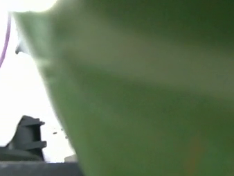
- Quick one: how much further out is pixel <0, 139> than pixel <61, 170>? Tell me briefly.
- About 41.1 cm.
- Quick one: how much further out is pixel <25, 154> than pixel <10, 175>? Tell me briefly.
- About 42.0 cm.
- Camera distance of pixel <17, 96>? Tell me briefly.
- 40.5 cm, roughly.
- Distance of pixel <10, 175> relative to pixel <17, 96>? Tell me briefly.
- Straight line: 39.1 cm.
- Checking: how far is pixel <0, 139> from pixel <25, 154>? Tell me briefly.
- Straight line: 4.3 cm.
